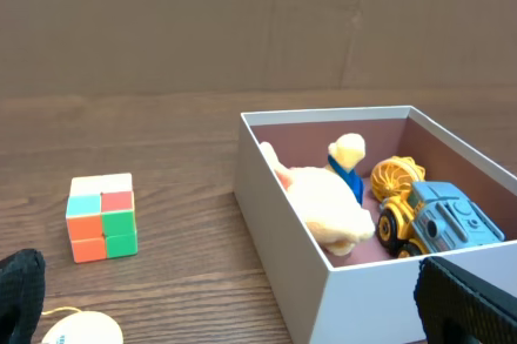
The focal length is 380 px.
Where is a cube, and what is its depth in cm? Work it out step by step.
Pixel: (102, 230)
Edges: (97, 177), (104, 258)
Size in the image = √((104 - 97)² + (258 - 177)²) = 81 px
True size ≈ 6.7 cm
Depth = focal length × true size / size in the image = 380 × 6.7 / 81 = 31.4 cm
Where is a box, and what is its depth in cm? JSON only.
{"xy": [344, 298], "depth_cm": 21.5}
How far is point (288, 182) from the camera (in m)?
0.309
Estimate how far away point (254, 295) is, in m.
0.292
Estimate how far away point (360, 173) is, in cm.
43.0
